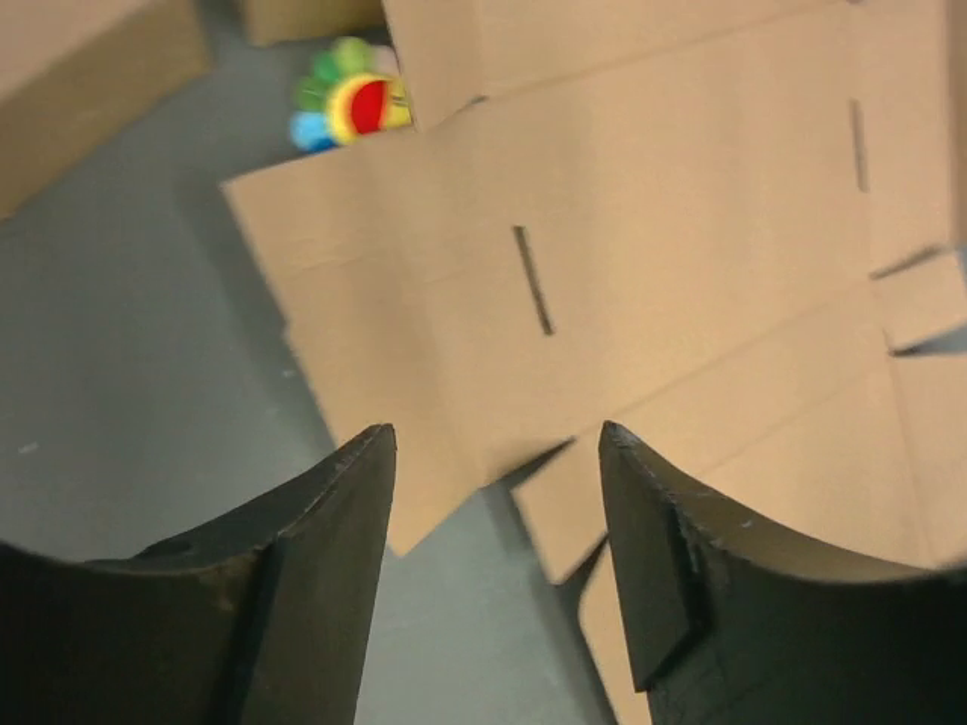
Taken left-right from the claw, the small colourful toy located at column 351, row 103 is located six centimetres left.
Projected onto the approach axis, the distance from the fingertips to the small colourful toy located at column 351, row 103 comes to seventeen centimetres.
